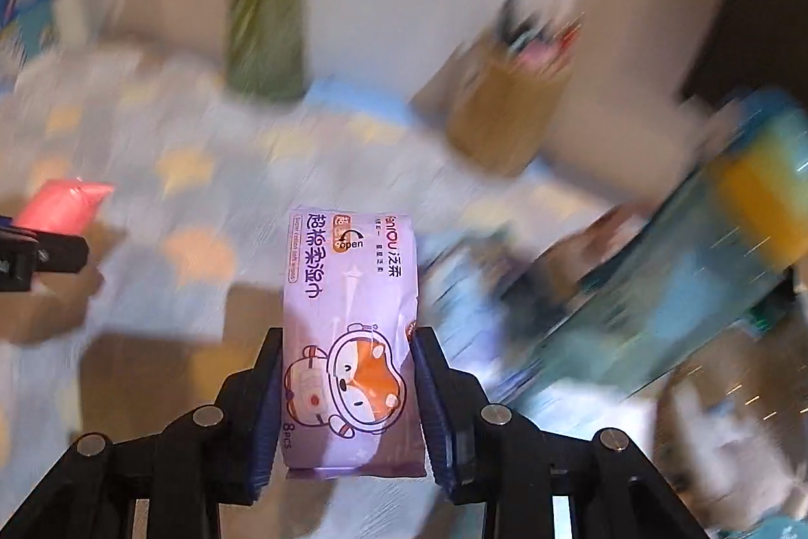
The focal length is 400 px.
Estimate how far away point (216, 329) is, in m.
0.236
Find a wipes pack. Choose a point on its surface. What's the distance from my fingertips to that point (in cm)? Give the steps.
Where the fingertips would meet: at (349, 336), depth ~ 12.9 cm
Wipes pack: at (348, 296), depth ~ 11.9 cm
Ahead = object depth - fingertip depth = 11.9 - 12.9 = -1.0 cm
Right of the fingertips ~ 0.0 cm
Down from the fingertips ~ -1.5 cm
Total distance = sqrt(ahead**2 + right**2 + down**2) = sqrt((-1.0)**2 + 0.0**2 + (-1.5)**2) = 1.8 cm
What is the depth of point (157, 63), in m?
0.444
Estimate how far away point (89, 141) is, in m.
0.337
